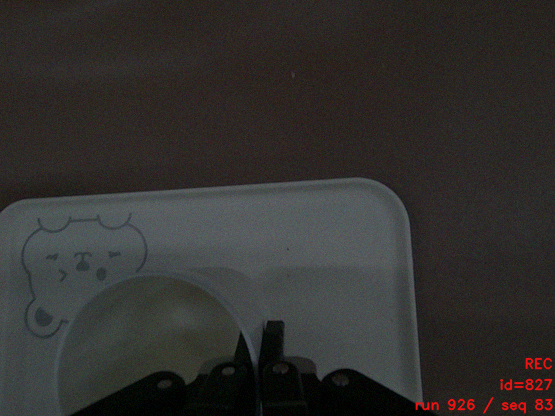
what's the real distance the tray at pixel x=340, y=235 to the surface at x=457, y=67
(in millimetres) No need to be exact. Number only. 143
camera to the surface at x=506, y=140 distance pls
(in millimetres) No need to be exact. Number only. 237
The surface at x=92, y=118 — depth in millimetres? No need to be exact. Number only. 292
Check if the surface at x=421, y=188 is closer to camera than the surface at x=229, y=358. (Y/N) N
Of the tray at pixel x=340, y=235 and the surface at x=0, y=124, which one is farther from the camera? surface at x=0, y=124
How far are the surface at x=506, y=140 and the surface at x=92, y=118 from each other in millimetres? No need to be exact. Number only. 307
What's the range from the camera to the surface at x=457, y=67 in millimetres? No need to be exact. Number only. 248
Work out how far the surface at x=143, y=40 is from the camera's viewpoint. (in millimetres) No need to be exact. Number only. 292
